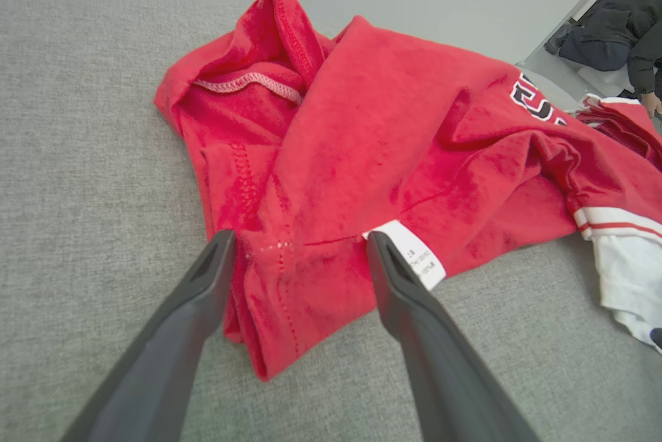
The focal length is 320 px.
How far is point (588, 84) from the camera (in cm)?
201.9
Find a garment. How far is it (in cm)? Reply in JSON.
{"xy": [345, 140], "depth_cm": 12.9}
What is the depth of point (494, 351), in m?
0.146
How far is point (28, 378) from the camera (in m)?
0.087
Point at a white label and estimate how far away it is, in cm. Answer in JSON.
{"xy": [426, 265], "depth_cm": 12.5}
